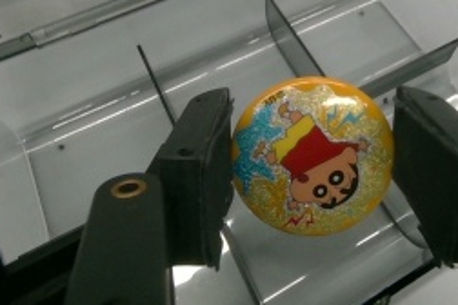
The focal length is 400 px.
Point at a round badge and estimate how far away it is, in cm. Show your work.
Position in the image: (313, 137)
Opposite edges: (313, 77), (313, 235)
Apparent span = 235 - 77 = 158 px
Physical span ~ 3.7 cm
Depth = focal length * physical span / apparent span = 400 * 3.7 / 158 = 9.4 cm
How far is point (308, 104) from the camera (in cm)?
9.4
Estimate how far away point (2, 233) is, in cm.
11.9
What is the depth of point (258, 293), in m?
0.14
